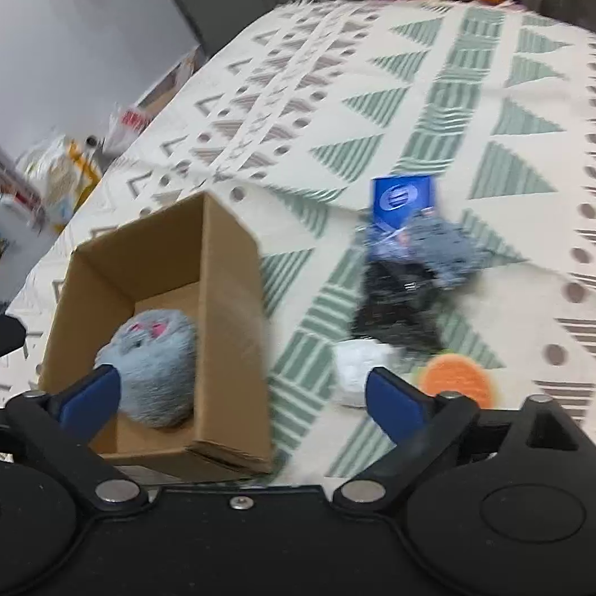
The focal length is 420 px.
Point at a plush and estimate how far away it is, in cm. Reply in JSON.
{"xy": [152, 349], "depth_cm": 29.0}
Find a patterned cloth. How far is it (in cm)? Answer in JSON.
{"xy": [545, 128], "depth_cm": 30.3}
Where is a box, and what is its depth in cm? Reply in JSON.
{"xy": [187, 257], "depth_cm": 37.6}
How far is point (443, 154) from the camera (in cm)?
34.5
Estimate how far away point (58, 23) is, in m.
1.164
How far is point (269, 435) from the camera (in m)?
0.264
